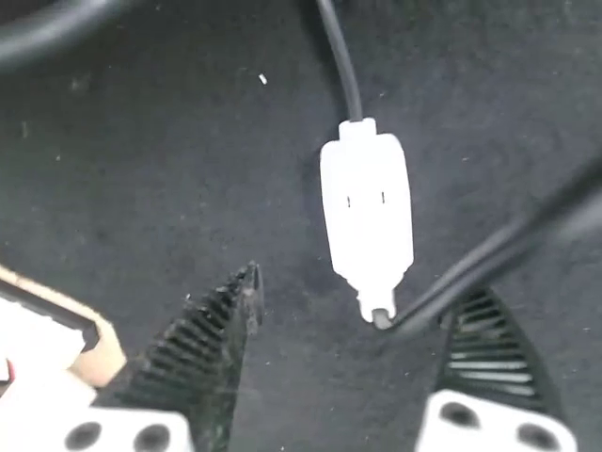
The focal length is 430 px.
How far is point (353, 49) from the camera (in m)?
0.145
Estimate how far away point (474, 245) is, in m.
0.179
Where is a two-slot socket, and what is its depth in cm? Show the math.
Location: (367, 208)
Edges: (360, 122), (375, 309)
Size in pixels = sqrt((375 - 360)^2 + (309 - 122)^2) = 188 px
Actual size: about 6.8 cm
Depth = focal length * actual size / size in pixels = 430 * 6.8 / 188 = 15.6 cm
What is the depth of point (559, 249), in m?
0.178
